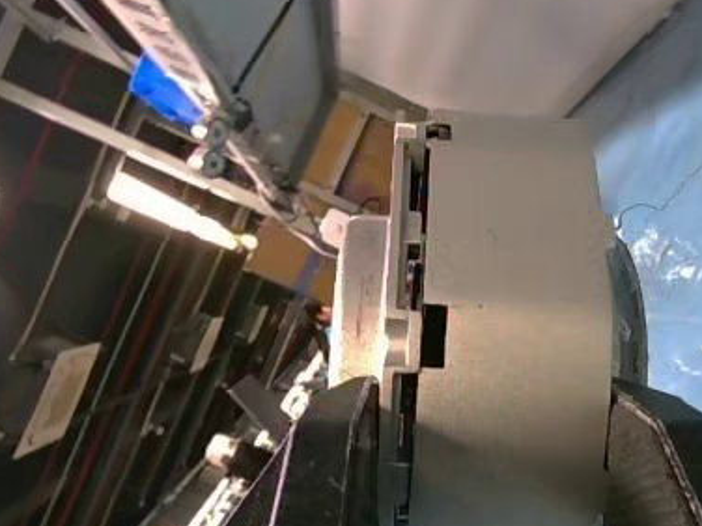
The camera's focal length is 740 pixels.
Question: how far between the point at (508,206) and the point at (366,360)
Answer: About 3.0 cm.

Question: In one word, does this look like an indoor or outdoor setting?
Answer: Indoor

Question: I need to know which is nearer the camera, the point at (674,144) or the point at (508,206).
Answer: I'd say the point at (508,206).

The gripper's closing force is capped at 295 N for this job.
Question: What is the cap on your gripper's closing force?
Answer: 295 N

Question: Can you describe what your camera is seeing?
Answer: A large pale grey, box-like object with slots along one side sits close up between dark gripper fingers, with a tilted view of a workshop-like room with a lit tube light behind it.

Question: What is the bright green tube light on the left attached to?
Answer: The lit tube light is white, not green.

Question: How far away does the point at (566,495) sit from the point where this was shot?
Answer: 8.8 cm or so.

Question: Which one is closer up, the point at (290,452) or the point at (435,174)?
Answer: Looks like the point at (290,452).

